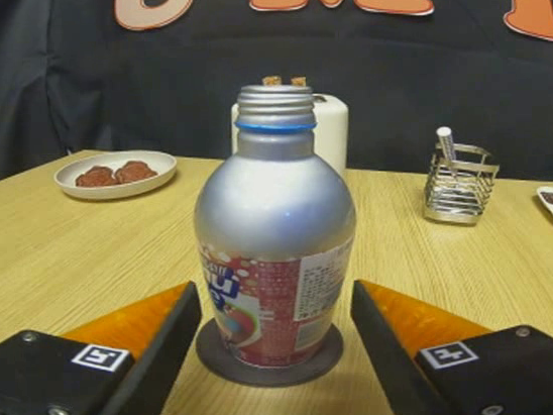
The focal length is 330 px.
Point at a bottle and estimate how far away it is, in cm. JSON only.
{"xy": [272, 206], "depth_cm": 10.9}
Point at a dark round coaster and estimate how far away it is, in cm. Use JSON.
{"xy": [219, 360], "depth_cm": 15.8}
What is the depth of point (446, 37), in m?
0.493
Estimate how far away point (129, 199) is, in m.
0.432
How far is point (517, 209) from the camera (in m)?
0.353
